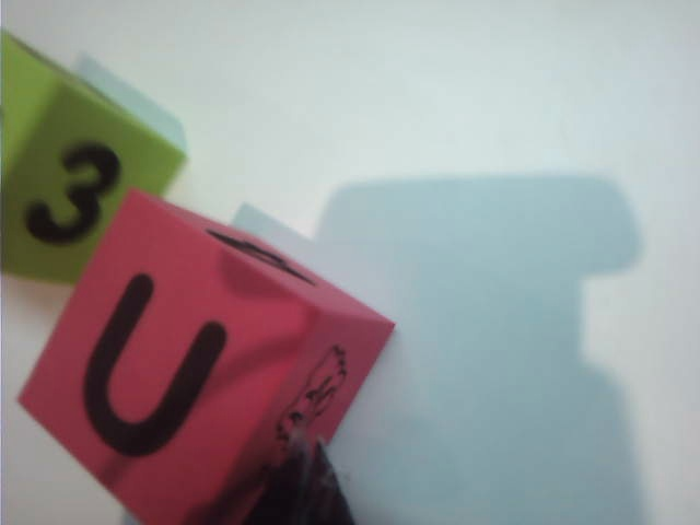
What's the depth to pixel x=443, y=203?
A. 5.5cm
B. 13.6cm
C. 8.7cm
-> B. 13.6cm
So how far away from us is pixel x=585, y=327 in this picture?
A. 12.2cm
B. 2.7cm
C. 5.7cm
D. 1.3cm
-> A. 12.2cm
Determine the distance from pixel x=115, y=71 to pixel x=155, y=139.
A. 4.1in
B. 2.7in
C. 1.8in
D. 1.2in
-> C. 1.8in
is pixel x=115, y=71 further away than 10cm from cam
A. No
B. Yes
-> B. Yes
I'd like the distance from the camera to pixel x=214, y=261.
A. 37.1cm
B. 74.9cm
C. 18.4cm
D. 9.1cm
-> D. 9.1cm
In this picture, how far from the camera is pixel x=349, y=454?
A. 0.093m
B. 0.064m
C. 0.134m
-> C. 0.134m
